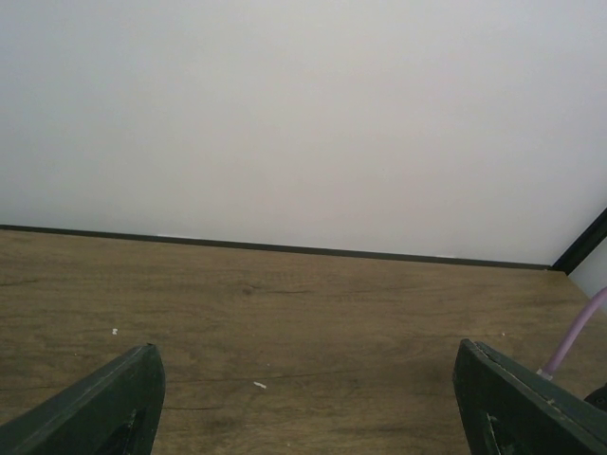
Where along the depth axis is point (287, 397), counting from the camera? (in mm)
430
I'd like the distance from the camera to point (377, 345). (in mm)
528
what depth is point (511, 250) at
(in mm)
825
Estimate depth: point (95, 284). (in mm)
478
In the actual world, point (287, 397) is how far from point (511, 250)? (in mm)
639
